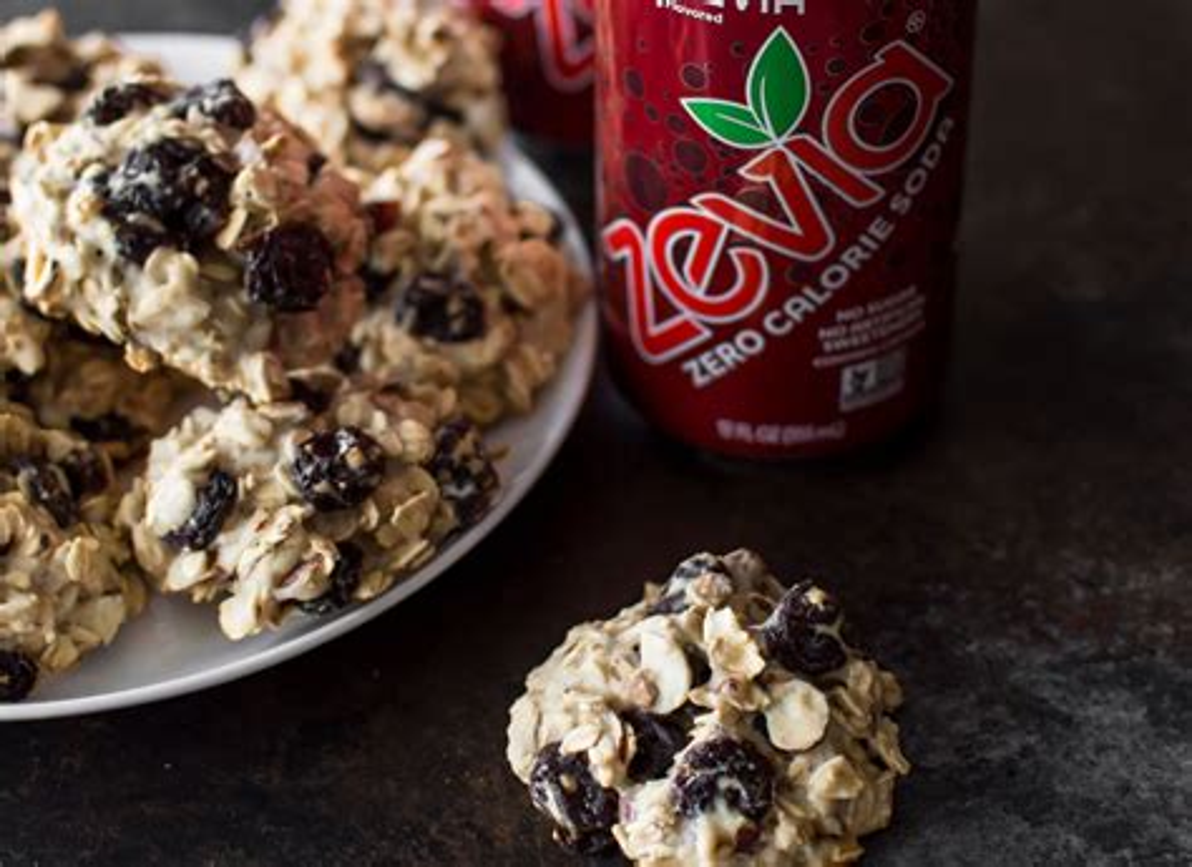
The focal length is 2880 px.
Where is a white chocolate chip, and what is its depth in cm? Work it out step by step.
Pixel: (665, 669)
Edge pixels: (655, 629), (675, 709)
Size in the image = sqrt((675 - 655)^2 + (709 - 629)^2) = 82 px
Actual size: about 1.3 cm
Distance = focal length * actual size / size in the image = 2880 * 1.3 / 82 = 45.7 cm
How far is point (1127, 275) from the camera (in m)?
0.576
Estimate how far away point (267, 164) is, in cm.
47.3
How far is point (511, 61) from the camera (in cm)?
59.9
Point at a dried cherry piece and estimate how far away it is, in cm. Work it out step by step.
Pixel: (574, 800)
Edge pixels: (541, 750), (607, 850)
Size in the image = sqrt((607 - 541)^2 + (850 - 750)^2) = 120 px
Actual size: about 1.9 cm
Distance = focal length * actual size / size in the image = 2880 * 1.9 / 120 = 45.6 cm
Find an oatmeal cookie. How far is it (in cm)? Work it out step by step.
Pixel: (710, 727)
Edge pixels: (509, 732), (896, 727)
Size in the image = sqrt((896 - 509)^2 + (732 - 727)^2) = 387 px
Actual size: about 6.0 cm
Distance = focal length * actual size / size in the image = 2880 * 6.0 / 387 = 44.7 cm
